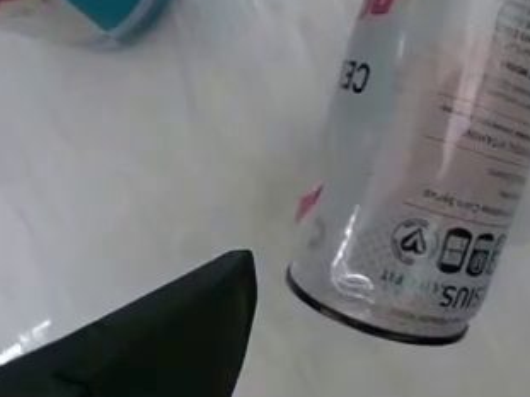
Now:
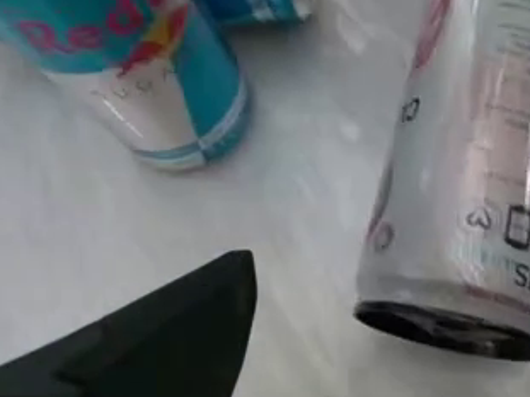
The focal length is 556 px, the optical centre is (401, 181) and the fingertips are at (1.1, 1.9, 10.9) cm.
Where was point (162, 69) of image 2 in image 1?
out of view
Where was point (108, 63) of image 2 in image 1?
out of view
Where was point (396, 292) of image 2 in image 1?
[326, 296]
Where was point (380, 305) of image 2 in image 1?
[312, 298]
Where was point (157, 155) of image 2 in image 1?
[61, 41]
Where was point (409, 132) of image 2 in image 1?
[352, 104]
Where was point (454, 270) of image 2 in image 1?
[381, 292]
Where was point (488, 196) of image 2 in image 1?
[428, 218]
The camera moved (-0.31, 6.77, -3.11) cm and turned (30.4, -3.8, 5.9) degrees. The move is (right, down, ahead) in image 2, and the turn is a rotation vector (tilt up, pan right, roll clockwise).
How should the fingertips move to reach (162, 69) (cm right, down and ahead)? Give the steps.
Match in image 1: out of view, so can't triangulate
Estimated depth ≈ 16.1 cm
Right of the camera = (x - centre x) × depth / focal length = (162 - 401) × 16.1 / 556 = -6.9 cm
Down from the camera = (y - centre y) × depth / focal length = (69 - 181) × 16.1 / 556 = -3.2 cm
Offset = (right, down, depth) - fingertips = (-6.9, -3.2, 16.1) - (1.1, 1.9, 10.9) = (-8.0, -5.1, 5.2) cm
Is that point where the fingertips would close? no
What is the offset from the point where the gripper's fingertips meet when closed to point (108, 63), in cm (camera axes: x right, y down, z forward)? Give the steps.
Match in image 1: out of view, so can't triangulate
Estimated depth ≈ 14.9 cm
Right of the camera = (x - centre x) × depth / focal length = (108 - 401) × 14.9 / 556 = -7.9 cm
Down from the camera = (y - centre y) × depth / focal length = (63 - 181) × 14.9 / 556 = -3.2 cm
Offset = (right, down, depth) - fingertips = (-7.9, -3.2, 14.9) - (1.1, 1.9, 10.9) = (-9.0, -5.1, 4.0) cm
Is that point where the fingertips would close? no
